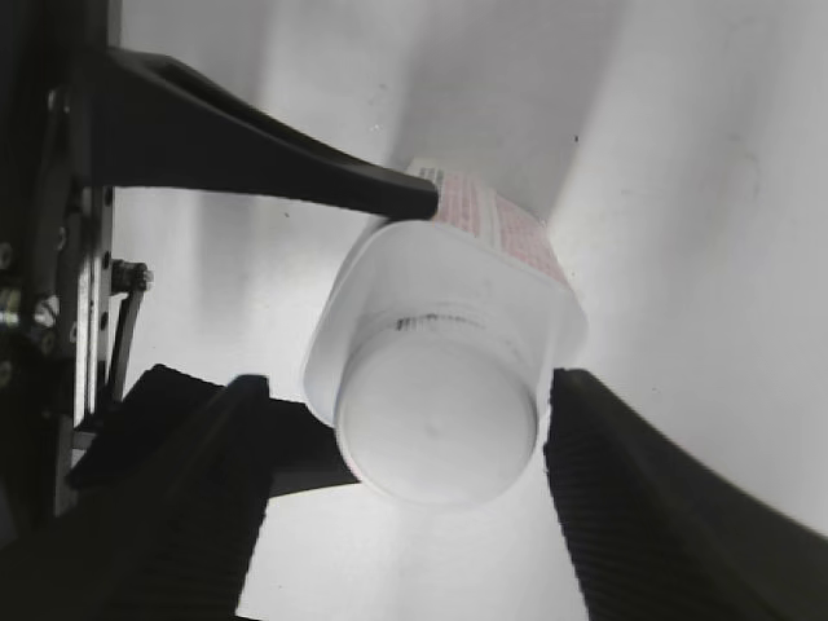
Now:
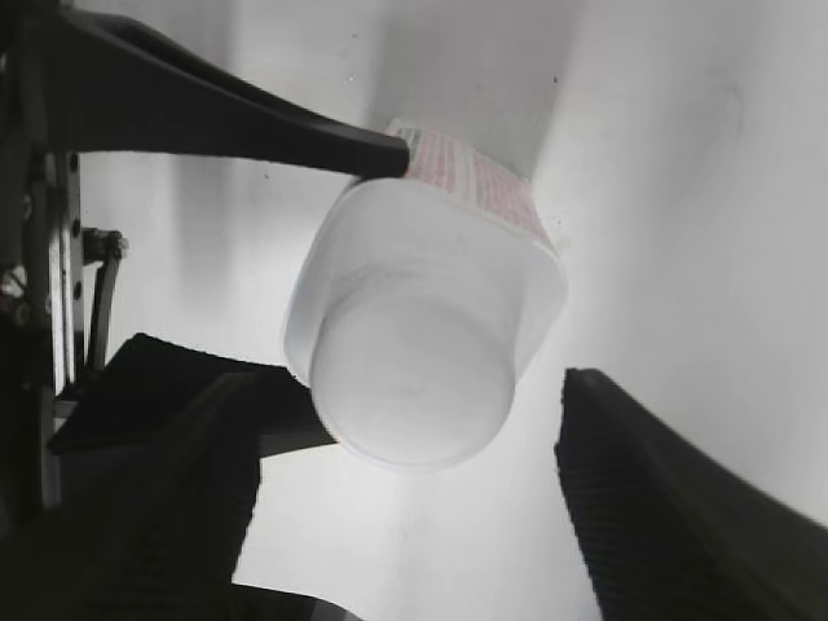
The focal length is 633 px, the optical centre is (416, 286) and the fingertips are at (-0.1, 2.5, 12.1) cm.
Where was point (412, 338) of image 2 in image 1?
[437, 381]
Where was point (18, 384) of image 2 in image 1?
[39, 413]
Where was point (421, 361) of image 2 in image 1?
[445, 404]
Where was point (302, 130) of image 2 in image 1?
[333, 170]
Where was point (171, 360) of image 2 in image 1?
[188, 391]
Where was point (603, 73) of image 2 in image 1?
[623, 132]
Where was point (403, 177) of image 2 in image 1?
[431, 220]
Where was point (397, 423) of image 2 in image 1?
[418, 462]
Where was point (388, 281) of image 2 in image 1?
[415, 322]
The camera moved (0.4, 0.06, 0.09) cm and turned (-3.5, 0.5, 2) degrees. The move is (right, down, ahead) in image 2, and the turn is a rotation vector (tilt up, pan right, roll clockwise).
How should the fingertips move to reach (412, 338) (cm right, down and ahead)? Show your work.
Match in image 1: (437, 381)
Lens distortion: small
Without the rotation = (437, 381) rotated by (3.5, -0.5, -2) degrees = (434, 341)
Shift in x = 434 - 412 = 22 px
Pixels from centre = 434 - 416 = 18 px
Depth = (focal length * move right - pixels from centre * move ahead) / shift = (633 * 0.4 - 18 * 0.09) / 22 = (253.2 - 1.62) / 22 = 251.58 / 22 = 11.4 cm
Right of the camera = (x - centre x) * depth / focal length = (412 - 416) * 11.4 / 633 = -0.1 cm
Down from the camera = (y - centre y) * depth / focal length = (338 - 286) * 11.4 / 633 = 0.9 cm
Offset = (right, down, depth) - fingertips = (-0.1, 0.9, 11.4) - (-0.1, 2.5, 12.1) = (0.0, -1.6, -0.7) cm
Would closing now pinch that exact spot? maybe
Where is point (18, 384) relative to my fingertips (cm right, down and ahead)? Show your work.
Match in image 1: (39, 413)
Lens distortion: small
Without the rotation = (39, 413) rotated by (3.5, -0.5, -2) degrees = (40, 387)
Shift in x = 40 - 18 = 22 px
Pixels from centre = 40 - 416 = -376 px
Depth = (focal length * move right - pixels from centre * move ahead) / shift = (633 * 0.4 - (-376) * 0.09) / 22 = (253.2 - (-33.84)) / 22 = 287.04 / 22 = 13.0 cm
Right of the camera = (x - centre x) * depth / focal length = (18 - 416) * 13.0 / 633 = -8.2 cm
Down from the camera = (y - centre y) * depth / focal length = (384 - 286) * 13.0 / 633 = 2.0 cm
Offset = (right, down, depth) - fingertips = (-8.2, 2.0, 13.0) - (-0.1, 2.5, 12.1) = (-8.1, -0.5, 0.9) cm
Would closing now pinch that exact spot? no
